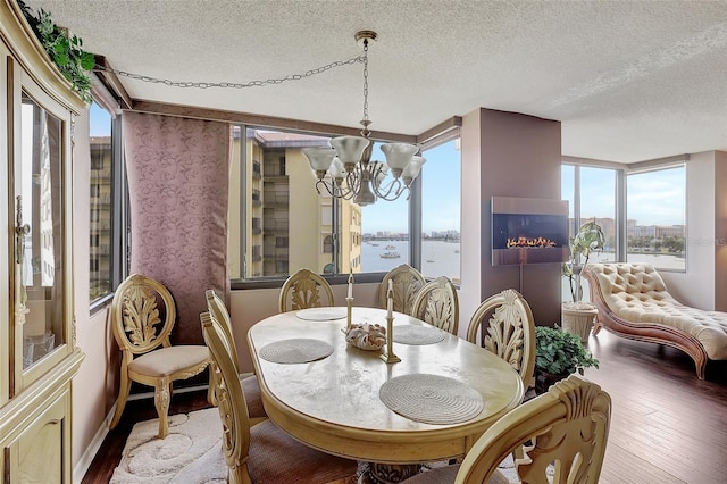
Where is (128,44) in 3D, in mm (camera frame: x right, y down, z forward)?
(-1391, -1169, 2135)

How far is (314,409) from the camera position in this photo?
1.24m

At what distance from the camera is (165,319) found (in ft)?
9.92

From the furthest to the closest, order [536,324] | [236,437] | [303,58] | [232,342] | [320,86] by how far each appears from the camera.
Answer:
[536,324], [320,86], [303,58], [232,342], [236,437]

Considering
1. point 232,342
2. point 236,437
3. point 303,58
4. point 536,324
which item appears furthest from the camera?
point 536,324

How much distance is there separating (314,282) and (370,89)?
5.44 feet

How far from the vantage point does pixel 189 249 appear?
10.2 feet

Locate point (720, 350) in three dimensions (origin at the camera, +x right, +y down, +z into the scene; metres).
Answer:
(3.31, 1.01, 3.34)

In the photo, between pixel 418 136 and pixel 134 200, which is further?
pixel 418 136

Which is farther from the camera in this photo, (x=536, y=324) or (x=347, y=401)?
(x=536, y=324)

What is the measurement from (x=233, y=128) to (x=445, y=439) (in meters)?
3.11

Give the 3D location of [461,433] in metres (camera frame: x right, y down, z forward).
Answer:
(0.31, 0.60, 1.13)

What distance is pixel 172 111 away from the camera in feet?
9.94

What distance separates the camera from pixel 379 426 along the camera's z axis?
3.72ft

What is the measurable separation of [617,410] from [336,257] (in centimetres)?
276

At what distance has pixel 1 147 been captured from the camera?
98 cm

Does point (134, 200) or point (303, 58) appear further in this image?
point (134, 200)

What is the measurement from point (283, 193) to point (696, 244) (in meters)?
5.56

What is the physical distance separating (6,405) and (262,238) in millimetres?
2739

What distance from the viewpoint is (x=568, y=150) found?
4.80 meters

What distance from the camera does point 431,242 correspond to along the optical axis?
4238mm

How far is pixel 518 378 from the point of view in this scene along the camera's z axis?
1.50 meters

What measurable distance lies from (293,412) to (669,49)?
2911mm
